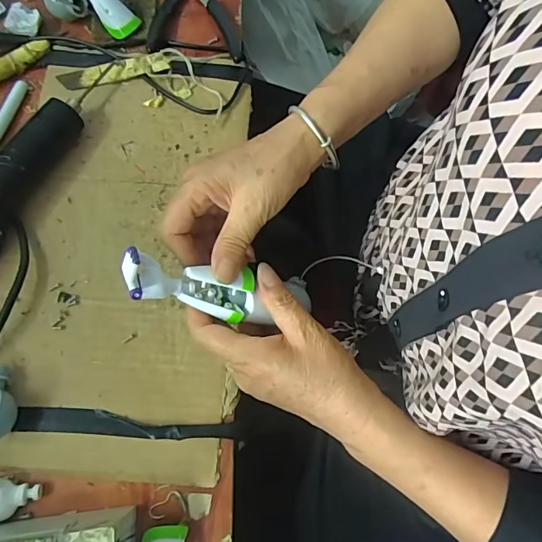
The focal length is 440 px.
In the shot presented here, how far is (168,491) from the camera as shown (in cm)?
31.7

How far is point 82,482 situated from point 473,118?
33.8 cm

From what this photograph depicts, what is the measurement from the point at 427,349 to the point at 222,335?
0.414 ft

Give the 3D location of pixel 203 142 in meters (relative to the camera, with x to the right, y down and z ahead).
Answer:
(-0.060, -0.116, 0.391)

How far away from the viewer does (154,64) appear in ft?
1.31

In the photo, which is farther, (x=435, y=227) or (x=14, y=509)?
(x=14, y=509)

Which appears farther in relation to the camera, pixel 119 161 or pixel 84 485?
pixel 119 161

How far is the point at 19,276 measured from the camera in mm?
349

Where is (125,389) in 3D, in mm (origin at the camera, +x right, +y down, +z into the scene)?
(-110, 90, 333)

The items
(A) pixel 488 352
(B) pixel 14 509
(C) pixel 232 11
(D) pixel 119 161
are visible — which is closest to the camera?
(A) pixel 488 352

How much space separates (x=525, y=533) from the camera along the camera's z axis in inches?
9.78

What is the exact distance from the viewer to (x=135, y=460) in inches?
12.54

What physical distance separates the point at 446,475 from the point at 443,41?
29.5 cm

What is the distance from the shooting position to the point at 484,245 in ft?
0.60

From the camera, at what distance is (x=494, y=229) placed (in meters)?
0.18

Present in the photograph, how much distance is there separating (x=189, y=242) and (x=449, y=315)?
166 mm

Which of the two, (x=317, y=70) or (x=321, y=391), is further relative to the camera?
(x=317, y=70)

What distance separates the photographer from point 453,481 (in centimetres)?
25.7

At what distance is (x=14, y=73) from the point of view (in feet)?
1.31

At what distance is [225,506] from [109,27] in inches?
16.80

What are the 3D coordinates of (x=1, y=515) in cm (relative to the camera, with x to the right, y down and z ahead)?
(-18.4, 16.6, 30.2)

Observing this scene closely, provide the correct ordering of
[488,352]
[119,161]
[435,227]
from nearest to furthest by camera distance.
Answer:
[488,352] → [435,227] → [119,161]

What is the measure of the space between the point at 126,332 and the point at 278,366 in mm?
140
